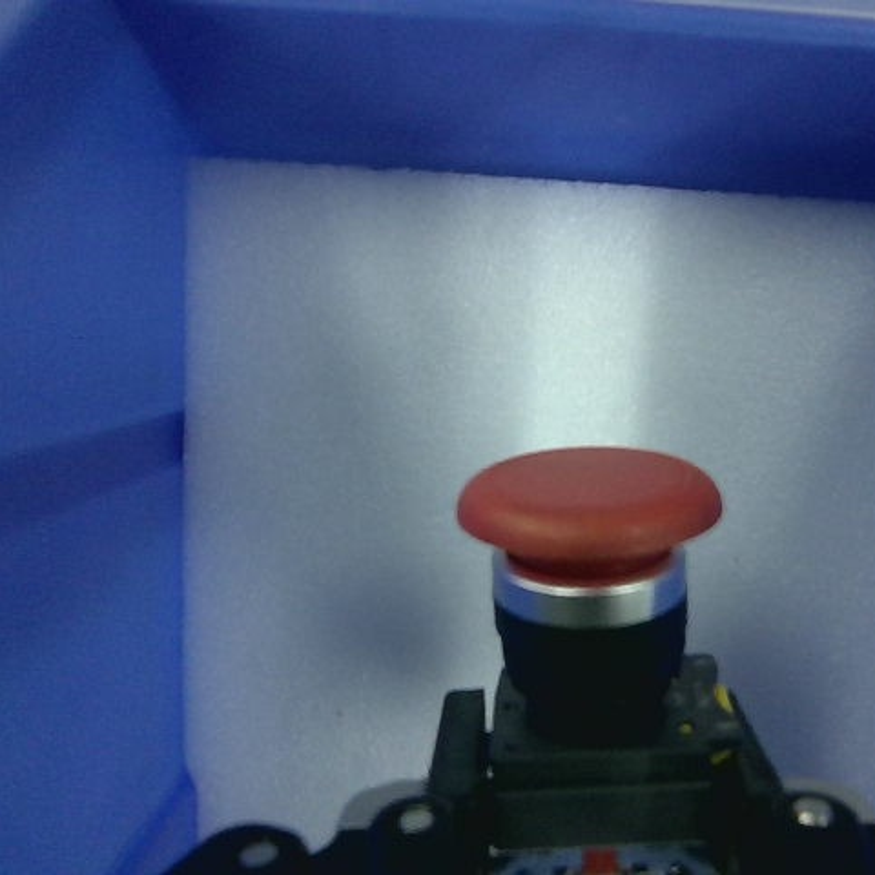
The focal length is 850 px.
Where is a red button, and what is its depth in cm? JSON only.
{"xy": [586, 511], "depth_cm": 12.9}
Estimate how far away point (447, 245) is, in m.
0.182
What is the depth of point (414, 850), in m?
0.106
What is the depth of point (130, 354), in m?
0.159
